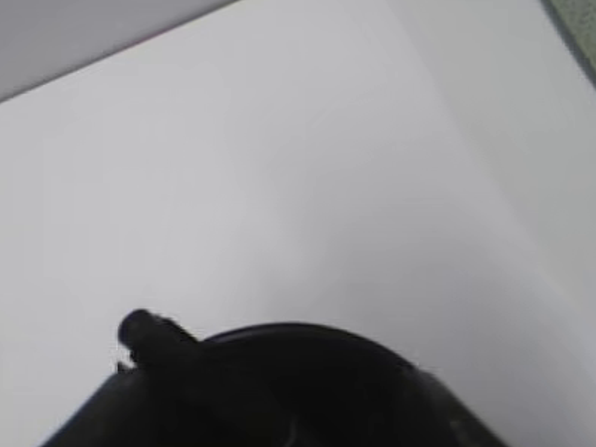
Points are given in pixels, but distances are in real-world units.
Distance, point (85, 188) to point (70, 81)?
about 4.6 cm
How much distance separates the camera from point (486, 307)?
about 24.5 cm
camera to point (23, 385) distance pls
about 24.5 cm
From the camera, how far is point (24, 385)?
about 24.5 cm
